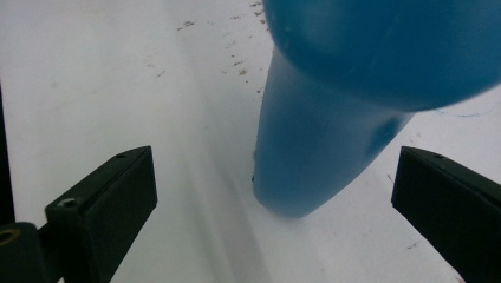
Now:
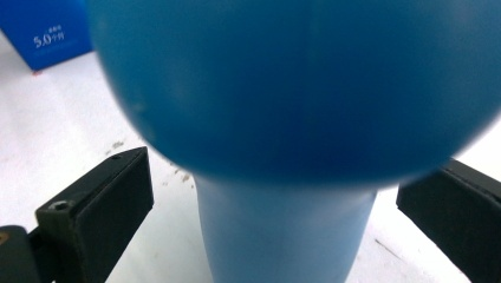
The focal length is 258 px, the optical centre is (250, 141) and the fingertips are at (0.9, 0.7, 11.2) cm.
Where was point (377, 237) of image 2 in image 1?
[389, 173]
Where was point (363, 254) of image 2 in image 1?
[372, 180]
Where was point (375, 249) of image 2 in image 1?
[384, 181]
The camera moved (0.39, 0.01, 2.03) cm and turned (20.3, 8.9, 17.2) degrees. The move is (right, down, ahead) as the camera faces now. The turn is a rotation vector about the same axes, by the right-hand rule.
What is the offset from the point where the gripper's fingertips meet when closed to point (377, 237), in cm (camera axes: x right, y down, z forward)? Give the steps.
In image 1: (389, 173)
Lens distortion: small, but the shift is too small to rely on once the turn is undone
Depth by eye: about 15.5 cm
Right of the camera = (x - centre x) * depth / focal length = (377 - 250) * 15.5 / 258 = 7.6 cm
Down from the camera = (y - centre y) * depth / focal length = (237 - 141) * 15.5 / 258 = 5.8 cm
From the fingertips = (right, down, depth) - fingertips = (7.6, 5.8, 15.5) - (0.9, 0.7, 11.2) = (6.7, 5.1, 4.3) cm
If I closed now, would that point be between the fingertips? no
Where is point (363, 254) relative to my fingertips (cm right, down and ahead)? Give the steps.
In image 1: (372, 180)
Lens distortion: small
Without the rotation = (372, 180) rotated by (-20.3, -8.9, -17.2) degrees = (355, 240)
Shift in y = 240 - 254 = -14 px
Pixels from centre = 240 - 141 = 99 px
Depth = (focal length * move down - pixels from centre * move ahead) / shift = (258 * 0.01 - 99 * 2.03) / (-14) = (2.58 - 200.97) / (-14) = -198.39 / (-14) = 14.2 cm
Right of the camera: about 6.3 cm
Down from the camera: about 6.3 cm
From the fingertips = (right, down, depth) - fingertips = (6.3, 6.3, 14.2) - (0.9, 0.7, 11.2) = (5.4, 5.6, 3.0) cm
If I closed now, would that point be between the fingertips? no
